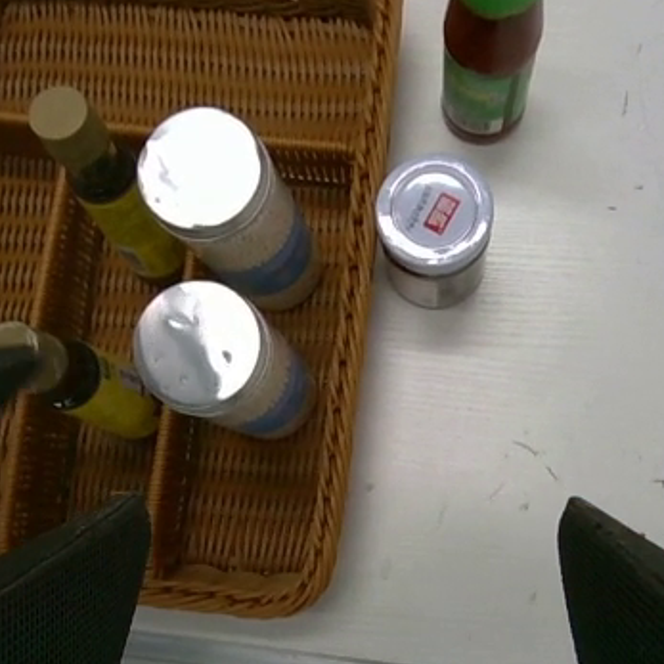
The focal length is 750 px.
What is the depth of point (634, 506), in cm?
46.1
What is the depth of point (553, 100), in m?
0.48
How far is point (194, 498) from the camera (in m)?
0.47
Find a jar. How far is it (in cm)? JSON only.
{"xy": [215, 190], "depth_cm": 33.0}
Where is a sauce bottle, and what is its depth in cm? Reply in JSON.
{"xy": [494, 12], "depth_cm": 35.5}
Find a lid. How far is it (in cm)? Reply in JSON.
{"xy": [435, 203], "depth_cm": 38.6}
